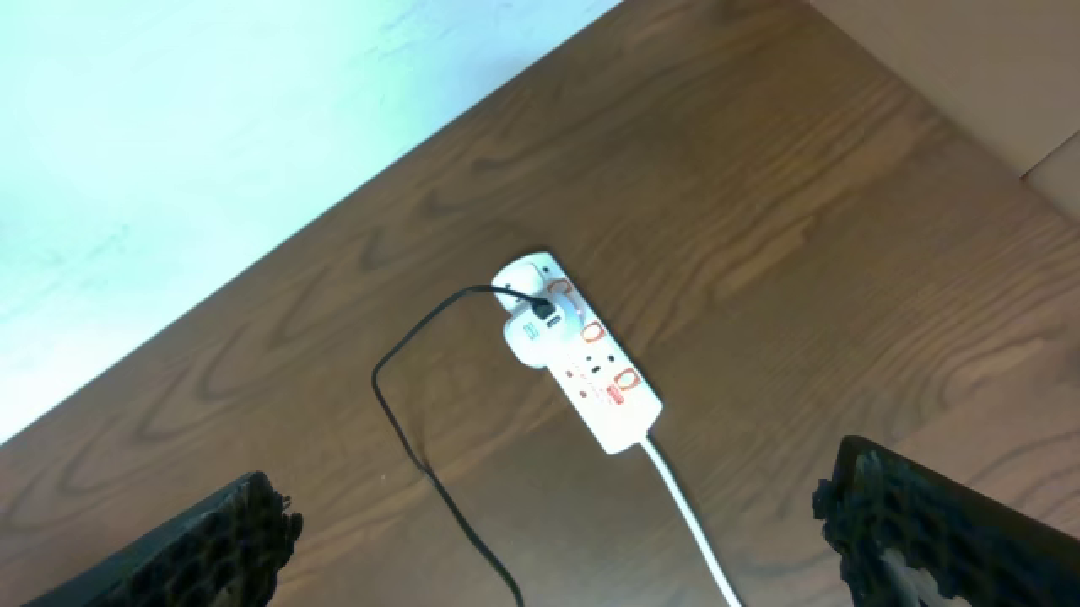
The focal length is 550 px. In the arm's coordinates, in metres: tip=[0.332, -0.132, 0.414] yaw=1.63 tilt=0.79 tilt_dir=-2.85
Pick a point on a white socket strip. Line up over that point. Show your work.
White socket strip: pixel (613, 397)
Going straight down, the gripper lands at: (645, 492)
Gap right in the picture ≈ -0.021 m
Gap up in the picture ≈ 0.080 m
Picture right, in the arm's axes = (cos(yaw), sin(yaw)) = (cos(1.63), sin(1.63)) = (-0.059, 0.998)
Picture up, in the arm's axes = (-sin(yaw), cos(yaw)) = (-0.998, -0.059)
Move = gap right × picture right + gap up × picture up = -0.021 × (-0.059, 0.998) + 0.080 × (-0.998, -0.059) = (-0.079, -0.026) m
New position = tip + move = (0.332, -0.132) + (-0.079, -0.026) = (0.253, -0.158) m
Distance to move = √((-0.079)² + (-0.026)²) = 0.083 m
Already lined up (within 0.02 m)? 0.083 ≥ 0.02, so no
